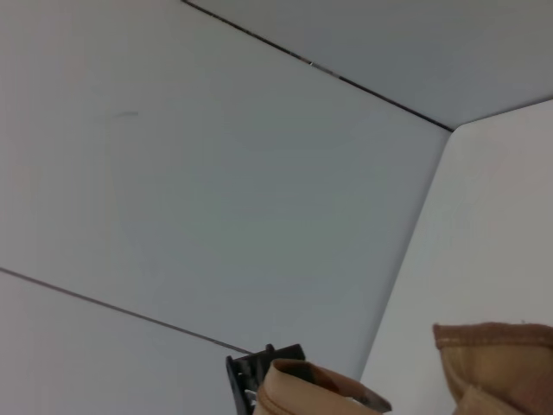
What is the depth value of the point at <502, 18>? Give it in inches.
About 18.7 inches
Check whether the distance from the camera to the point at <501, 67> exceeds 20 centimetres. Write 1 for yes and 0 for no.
1
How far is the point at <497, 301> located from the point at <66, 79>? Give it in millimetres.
About 556 millimetres
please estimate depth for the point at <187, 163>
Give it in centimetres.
About 68.6 centimetres
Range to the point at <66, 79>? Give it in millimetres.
About 653 millimetres
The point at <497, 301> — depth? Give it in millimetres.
About 524 millimetres
